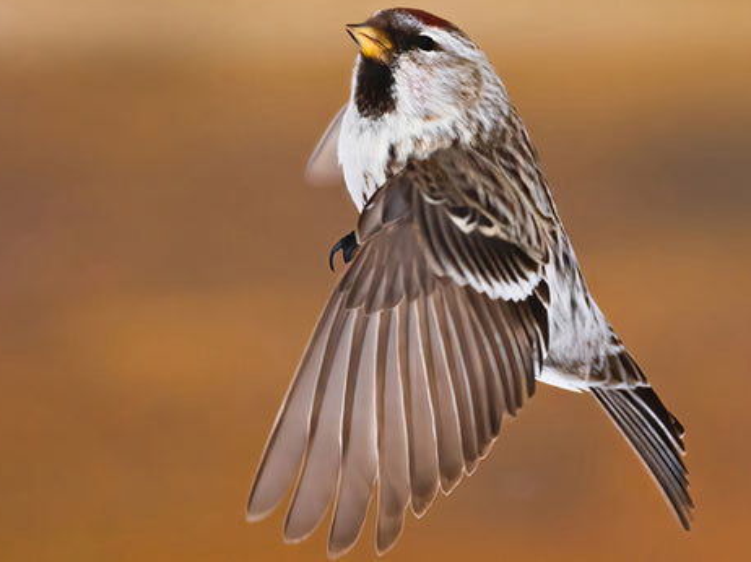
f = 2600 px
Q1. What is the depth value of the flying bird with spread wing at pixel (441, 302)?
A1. 55.7 cm

